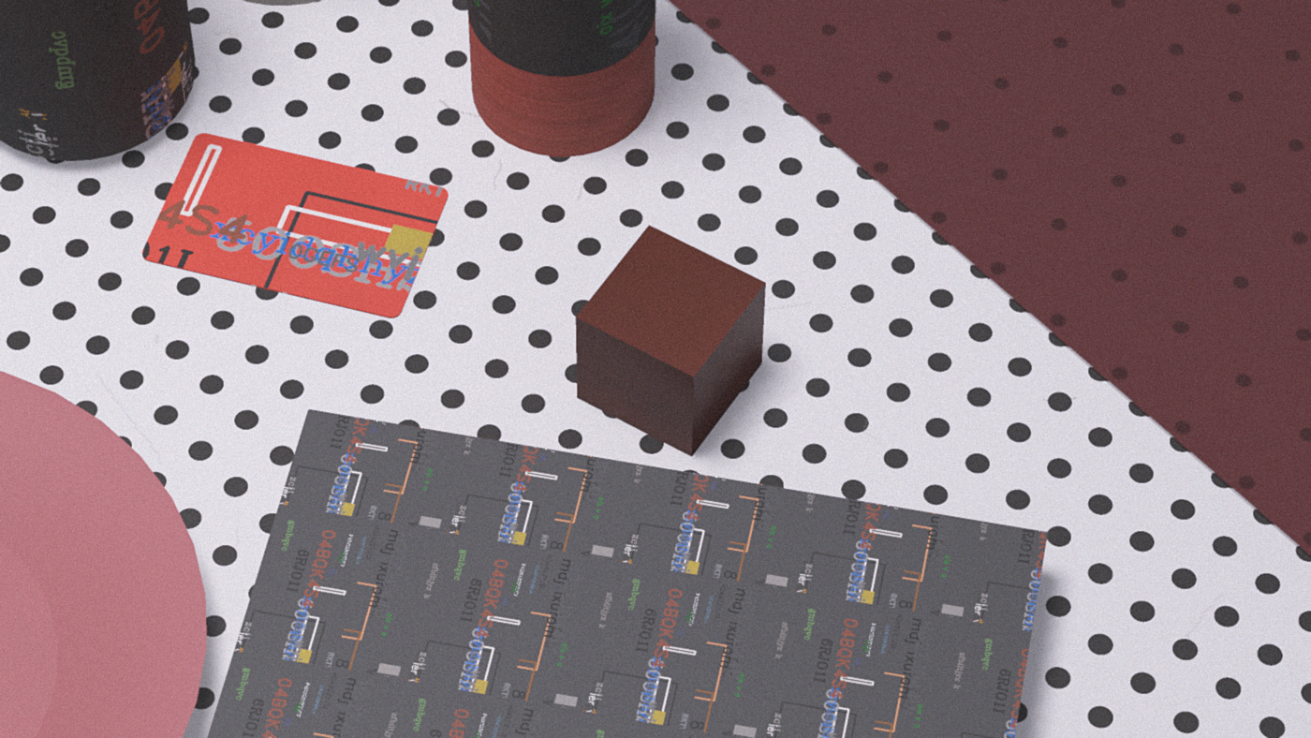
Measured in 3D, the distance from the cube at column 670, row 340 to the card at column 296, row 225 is 5.7 in.
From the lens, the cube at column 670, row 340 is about 44.8 in away.
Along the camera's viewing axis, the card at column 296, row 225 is 47.8 in out.
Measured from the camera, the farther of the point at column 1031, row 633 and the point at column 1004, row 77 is the point at column 1004, row 77.
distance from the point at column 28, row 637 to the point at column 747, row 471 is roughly 8.7 in
